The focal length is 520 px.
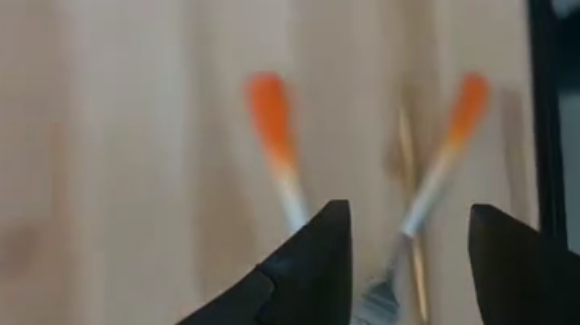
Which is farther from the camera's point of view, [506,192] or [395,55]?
[506,192]

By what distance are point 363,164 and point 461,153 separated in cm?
5.8

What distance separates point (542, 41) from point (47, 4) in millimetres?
248

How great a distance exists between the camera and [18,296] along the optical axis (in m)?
0.212

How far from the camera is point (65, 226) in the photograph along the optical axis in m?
0.215

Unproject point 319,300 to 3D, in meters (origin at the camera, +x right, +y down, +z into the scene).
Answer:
(0.004, 0.018, 0.069)

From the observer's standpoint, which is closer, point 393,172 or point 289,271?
point 289,271

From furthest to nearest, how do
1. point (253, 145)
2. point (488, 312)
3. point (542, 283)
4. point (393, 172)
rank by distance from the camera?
point (393, 172) → point (253, 145) → point (488, 312) → point (542, 283)

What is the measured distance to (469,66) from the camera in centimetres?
26.7

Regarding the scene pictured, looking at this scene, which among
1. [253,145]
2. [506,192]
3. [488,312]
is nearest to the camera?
[488,312]

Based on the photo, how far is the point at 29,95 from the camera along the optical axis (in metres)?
0.211

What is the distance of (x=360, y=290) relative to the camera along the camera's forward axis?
252 millimetres

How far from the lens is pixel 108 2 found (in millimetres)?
217

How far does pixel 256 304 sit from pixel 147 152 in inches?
6.59

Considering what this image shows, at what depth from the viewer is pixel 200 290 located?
0.756ft

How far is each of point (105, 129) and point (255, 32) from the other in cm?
7.4

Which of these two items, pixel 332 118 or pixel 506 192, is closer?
pixel 332 118

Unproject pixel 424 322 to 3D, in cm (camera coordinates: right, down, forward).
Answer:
(6.9, 8.1, 26.2)

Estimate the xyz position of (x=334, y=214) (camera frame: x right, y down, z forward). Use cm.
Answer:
(0.8, 1.0, 9.8)

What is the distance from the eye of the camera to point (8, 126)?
0.685ft

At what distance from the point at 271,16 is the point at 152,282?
0.124m

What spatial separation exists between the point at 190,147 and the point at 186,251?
0.143 ft

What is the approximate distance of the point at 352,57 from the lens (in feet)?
0.812
